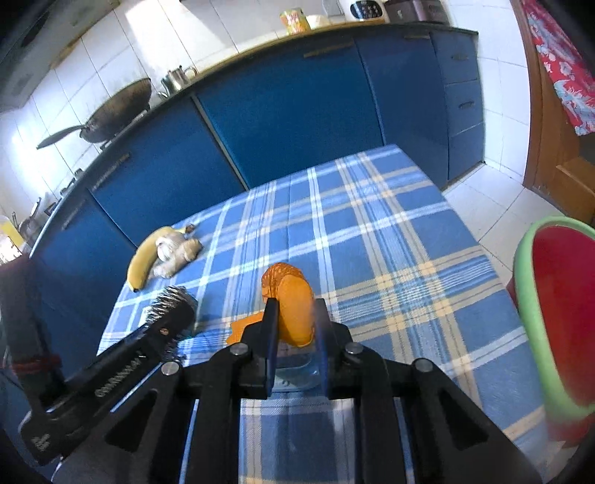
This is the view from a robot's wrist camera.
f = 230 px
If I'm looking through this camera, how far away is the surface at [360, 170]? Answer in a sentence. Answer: The range from the camera to the surface at [360, 170] is 30.7 cm.
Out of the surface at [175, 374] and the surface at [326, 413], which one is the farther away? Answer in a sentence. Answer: Out of the surface at [175, 374] and the surface at [326, 413], the one further from the camera is the surface at [326, 413].
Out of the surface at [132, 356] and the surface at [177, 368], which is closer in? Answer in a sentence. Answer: Out of the surface at [132, 356] and the surface at [177, 368], closest to the camera is the surface at [177, 368].
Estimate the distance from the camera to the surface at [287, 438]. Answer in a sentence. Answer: Judging by eye, the surface at [287, 438] is 11.9 cm from the camera.
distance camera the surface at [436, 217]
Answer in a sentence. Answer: The range from the camera to the surface at [436, 217] is 19.9 cm.
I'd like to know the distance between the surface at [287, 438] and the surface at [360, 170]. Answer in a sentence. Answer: Between the surface at [287, 438] and the surface at [360, 170], the distance is 32.3 cm.
